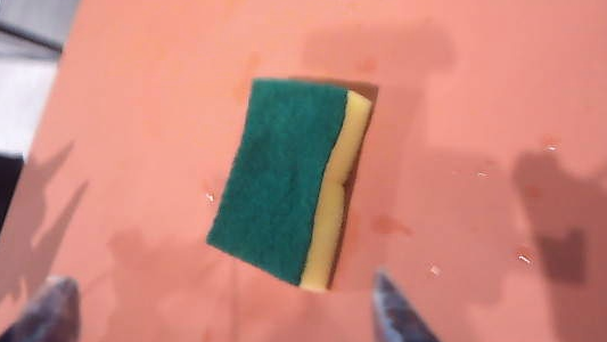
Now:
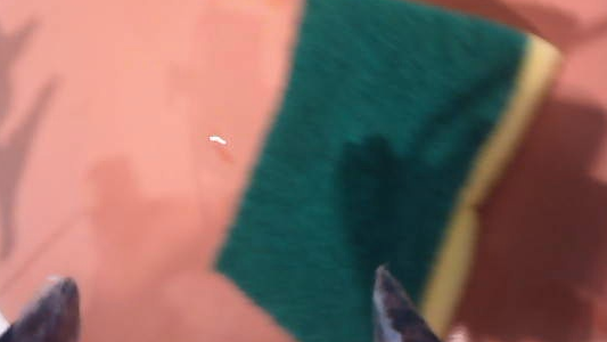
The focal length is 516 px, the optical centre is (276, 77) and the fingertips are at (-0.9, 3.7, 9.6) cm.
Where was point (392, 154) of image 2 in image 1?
[296, 156]
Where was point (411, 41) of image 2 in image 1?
[301, 100]
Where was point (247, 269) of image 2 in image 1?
[225, 235]
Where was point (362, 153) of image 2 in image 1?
[283, 160]
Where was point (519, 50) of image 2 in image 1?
[345, 97]
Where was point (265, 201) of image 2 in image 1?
[235, 196]
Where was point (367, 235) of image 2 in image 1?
[286, 199]
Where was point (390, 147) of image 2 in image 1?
[296, 154]
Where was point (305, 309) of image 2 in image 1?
[258, 246]
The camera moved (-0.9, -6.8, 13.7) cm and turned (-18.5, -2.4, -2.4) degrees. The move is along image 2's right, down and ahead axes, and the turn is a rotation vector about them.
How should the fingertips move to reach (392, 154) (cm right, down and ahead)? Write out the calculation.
In image 1: (296, 156)
Lens distortion: small
Corrected for the turn = (296, 156) rotated by (18.5, 2.4, 2.4) degrees = (318, -11)
Parallax in y = -11 − 154 = -165 px
Pixels from centre = -11 − 77 = -88 px
Depth = (focal length × move down − pixels from centre × move ahead) / parallax = (516 × (-6.8) − (-88) × 13.7) / (-165) = (-3508.8 − (-1205.6)) / (-165) = -2303.2 / (-165) = 14.0 cm
Right of the camera = (x − centre x) × depth / focal length = (392 − 276) × 14.0 / 516 = 3.1 cm
Down from the camera = (y − centre y) × depth / focal length = (154 − 77) × 14.0 / 516 = 2.1 cm
Offset = (right, down, depth) − fingertips = (3.1, 2.1, 14.0) − (-0.9, 3.7, 9.6) = (4.0, -1.6, 4.4) cm
Would the fingertips close on that exact spot? no
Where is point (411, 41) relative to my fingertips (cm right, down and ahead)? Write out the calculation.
In image 1: (301, 100)
Lens distortion: small
Corrected for the turn = (301, 100) rotated by (18.5, 2.4, 2.4) degrees = (327, -69)
Parallax in y = -69 − 41 = -110 px
Pixels from centre = -69 − 77 = -146 px
Depth = (focal length × move down − pixels from centre × move ahead) / parallax = (516 × (-6.8) − (-146) × 13.7) / (-110) = (-3508.8 − (-2000.2)) / (-110) = -1508.6 / (-110) = 13.7 cm
Right of the camera = (x − centre x) × depth / focal length = (411 − 276) × 13.7 / 516 = 3.6 cm
Down from the camera = (y − centre y) × depth / focal length = (41 − 77) × 13.7 / 516 = -1.0 cm
Offset = (right, down, depth) − fingertips = (3.6, -1.0, 13.7) − (-0.9, 3.7, 9.6) = (4.5, -4.7, 4.1) cm
Would the fingertips close on that exact spot? no
